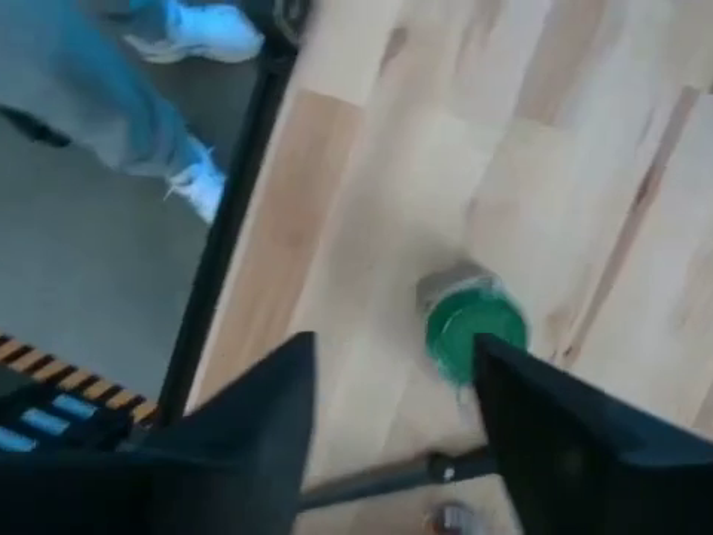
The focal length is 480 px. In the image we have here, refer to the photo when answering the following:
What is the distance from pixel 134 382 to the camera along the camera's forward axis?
47.18 inches

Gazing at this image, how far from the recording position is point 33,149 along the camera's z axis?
1.177 meters

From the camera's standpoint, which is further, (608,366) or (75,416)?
(75,416)

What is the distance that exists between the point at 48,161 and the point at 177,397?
43.53 inches

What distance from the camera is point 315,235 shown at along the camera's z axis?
0.323 m

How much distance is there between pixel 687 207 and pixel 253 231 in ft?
0.903

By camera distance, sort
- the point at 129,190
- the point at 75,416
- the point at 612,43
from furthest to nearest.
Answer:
the point at 129,190
the point at 75,416
the point at 612,43

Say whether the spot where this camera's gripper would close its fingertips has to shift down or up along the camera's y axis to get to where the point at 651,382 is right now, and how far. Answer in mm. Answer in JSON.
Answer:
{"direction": "down", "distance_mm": 55}

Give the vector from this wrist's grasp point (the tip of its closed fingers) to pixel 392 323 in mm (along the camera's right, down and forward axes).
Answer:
(15, 18, 213)

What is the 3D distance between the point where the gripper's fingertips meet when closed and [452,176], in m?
0.221

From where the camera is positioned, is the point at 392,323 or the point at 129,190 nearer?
the point at 392,323

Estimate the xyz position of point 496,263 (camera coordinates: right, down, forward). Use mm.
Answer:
(90, -2, 311)

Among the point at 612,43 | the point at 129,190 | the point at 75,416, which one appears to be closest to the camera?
the point at 612,43

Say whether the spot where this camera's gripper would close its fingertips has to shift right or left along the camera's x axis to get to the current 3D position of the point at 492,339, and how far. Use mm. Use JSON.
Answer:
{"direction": "right", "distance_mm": 19}

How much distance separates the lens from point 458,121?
30.6cm

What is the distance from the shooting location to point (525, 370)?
84mm

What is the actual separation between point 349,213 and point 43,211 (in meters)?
1.176

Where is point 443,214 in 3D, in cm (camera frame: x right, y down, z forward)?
(5.6, -3.4, 31.2)

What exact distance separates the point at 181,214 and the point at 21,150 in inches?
17.74

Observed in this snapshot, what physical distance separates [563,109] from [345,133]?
0.137 metres

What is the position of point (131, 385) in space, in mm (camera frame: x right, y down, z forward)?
(-567, 297, 1200)

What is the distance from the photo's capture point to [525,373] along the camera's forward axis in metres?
0.082

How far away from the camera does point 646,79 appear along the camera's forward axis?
292 mm

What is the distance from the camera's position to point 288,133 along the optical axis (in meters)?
0.319

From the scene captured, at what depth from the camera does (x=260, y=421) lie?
0.065m

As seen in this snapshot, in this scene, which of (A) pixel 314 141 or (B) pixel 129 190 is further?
(B) pixel 129 190

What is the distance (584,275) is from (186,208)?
1.013 meters
